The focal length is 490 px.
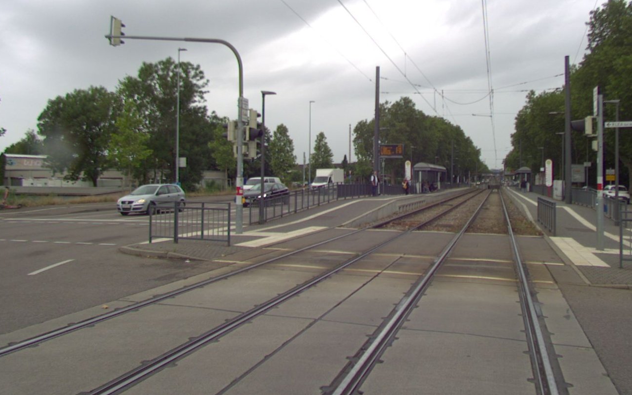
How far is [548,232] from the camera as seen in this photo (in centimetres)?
1405

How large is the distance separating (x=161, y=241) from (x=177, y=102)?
5074cm

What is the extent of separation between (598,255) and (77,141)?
201 feet

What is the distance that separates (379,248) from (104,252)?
612cm

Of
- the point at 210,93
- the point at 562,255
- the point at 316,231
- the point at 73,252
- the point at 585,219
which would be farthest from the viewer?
the point at 210,93

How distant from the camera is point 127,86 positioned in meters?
60.4

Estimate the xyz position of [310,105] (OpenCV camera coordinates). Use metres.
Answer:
(-0.64, -12.43, 67.43)

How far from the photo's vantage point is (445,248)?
11.4 metres

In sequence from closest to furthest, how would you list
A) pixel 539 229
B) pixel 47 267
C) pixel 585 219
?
pixel 47 267 < pixel 539 229 < pixel 585 219

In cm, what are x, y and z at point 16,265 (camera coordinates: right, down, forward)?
(-548, 120, 945)

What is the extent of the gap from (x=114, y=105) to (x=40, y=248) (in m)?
56.1

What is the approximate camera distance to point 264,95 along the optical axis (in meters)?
17.4

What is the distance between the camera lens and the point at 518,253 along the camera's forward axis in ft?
35.4

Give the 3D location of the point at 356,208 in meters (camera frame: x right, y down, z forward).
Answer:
(1.88, 0.48, 22.54)

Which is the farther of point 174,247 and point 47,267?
point 174,247

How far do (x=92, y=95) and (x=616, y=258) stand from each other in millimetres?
67862

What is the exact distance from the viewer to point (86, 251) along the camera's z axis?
1134 cm

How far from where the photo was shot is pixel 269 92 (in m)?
17.3

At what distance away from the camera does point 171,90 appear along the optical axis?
59512 mm

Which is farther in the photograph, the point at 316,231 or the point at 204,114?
the point at 204,114

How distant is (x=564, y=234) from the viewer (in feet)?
47.9

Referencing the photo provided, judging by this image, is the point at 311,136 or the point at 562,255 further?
the point at 311,136

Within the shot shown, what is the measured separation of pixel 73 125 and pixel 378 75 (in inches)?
1703
